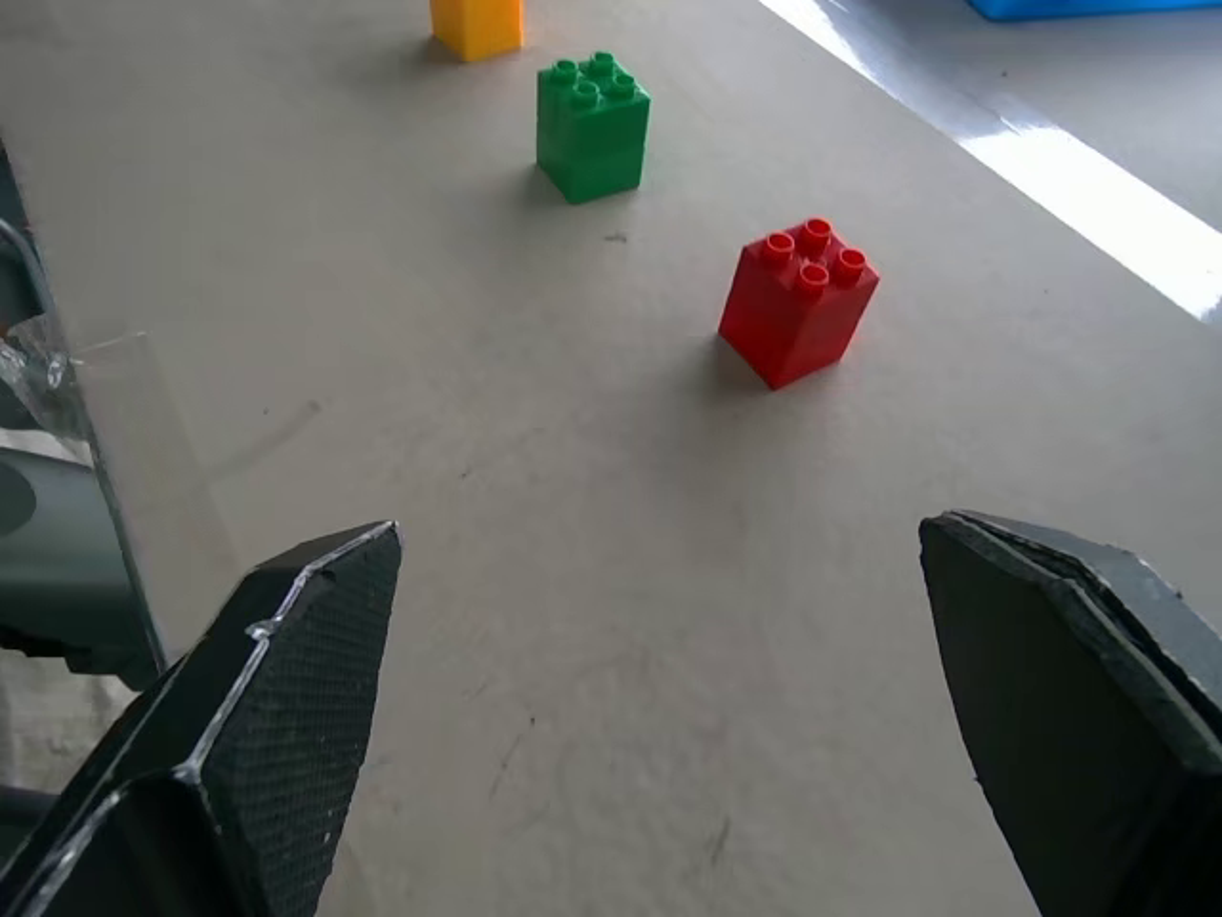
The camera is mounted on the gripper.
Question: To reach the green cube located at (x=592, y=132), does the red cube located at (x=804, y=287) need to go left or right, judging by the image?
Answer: left

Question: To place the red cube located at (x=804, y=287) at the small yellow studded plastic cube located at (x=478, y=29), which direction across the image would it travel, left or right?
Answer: left

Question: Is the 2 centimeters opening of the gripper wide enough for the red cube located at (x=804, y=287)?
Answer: no

